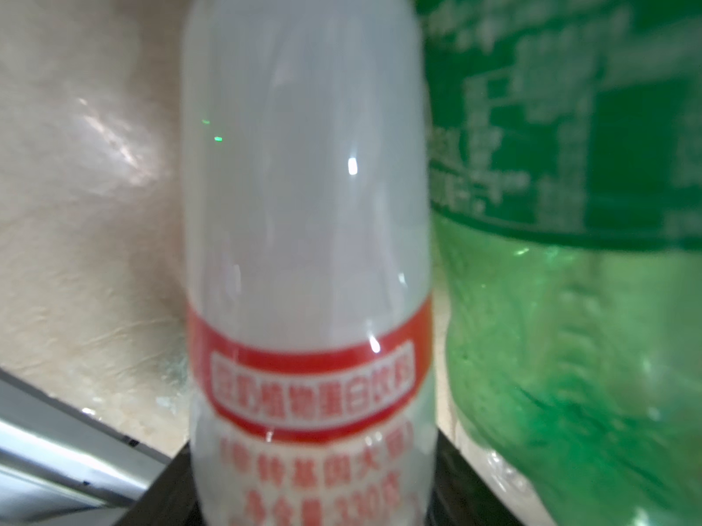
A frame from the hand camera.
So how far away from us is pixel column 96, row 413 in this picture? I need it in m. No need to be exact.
0.08

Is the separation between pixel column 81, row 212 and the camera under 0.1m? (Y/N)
Y

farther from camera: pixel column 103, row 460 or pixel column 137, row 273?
pixel column 103, row 460

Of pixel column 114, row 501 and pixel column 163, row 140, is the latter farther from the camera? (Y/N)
N

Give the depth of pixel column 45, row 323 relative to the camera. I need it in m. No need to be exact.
0.07

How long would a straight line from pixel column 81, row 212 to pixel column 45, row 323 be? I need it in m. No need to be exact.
0.03

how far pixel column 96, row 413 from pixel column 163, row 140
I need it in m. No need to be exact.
0.08

